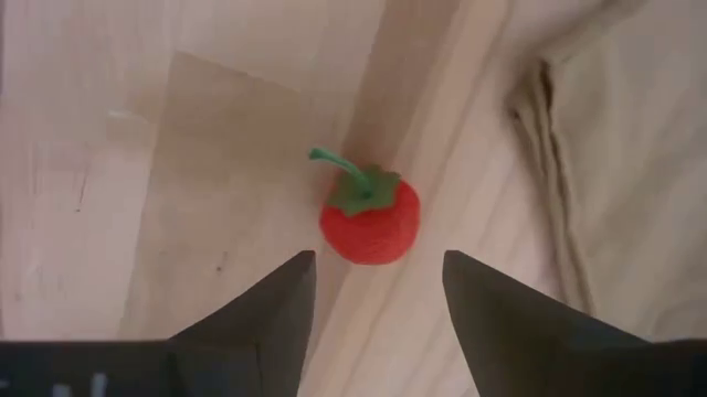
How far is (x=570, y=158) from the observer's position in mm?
166

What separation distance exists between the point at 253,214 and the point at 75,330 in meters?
0.09

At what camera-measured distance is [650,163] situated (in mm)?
187

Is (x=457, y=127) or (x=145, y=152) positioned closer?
(x=145, y=152)

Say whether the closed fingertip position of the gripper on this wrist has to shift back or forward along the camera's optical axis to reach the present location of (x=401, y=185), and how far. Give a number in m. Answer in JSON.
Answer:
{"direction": "forward", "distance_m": 0.024}

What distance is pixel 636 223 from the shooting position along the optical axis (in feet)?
0.66

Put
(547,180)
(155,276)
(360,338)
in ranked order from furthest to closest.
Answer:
(360,338), (547,180), (155,276)

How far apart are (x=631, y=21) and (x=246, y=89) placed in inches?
6.14

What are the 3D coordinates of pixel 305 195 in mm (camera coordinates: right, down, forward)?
(-19, -2, 154)

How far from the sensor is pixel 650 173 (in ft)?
0.62

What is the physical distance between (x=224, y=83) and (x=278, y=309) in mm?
94

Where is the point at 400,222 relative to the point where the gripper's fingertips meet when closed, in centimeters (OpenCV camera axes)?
(0.8, -1.1, 2.1)

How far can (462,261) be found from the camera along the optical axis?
9.6cm

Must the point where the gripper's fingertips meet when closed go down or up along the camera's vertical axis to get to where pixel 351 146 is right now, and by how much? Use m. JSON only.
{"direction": "up", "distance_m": 0.041}

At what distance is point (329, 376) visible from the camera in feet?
0.68

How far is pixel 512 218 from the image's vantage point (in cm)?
19.0

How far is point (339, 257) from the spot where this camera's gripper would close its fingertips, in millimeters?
65

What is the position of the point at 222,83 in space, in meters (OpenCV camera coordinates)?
(-0.046, -0.043, 0.129)

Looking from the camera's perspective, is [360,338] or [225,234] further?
[360,338]

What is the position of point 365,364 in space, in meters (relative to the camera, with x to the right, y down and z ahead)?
(0.009, 0.096, 0.210)

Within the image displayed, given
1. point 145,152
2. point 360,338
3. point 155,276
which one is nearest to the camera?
point 145,152

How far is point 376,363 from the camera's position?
21.2 cm

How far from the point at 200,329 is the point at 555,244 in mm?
194

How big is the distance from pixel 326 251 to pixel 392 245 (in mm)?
45

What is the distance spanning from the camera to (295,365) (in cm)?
8.0

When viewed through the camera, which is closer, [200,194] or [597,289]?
[200,194]
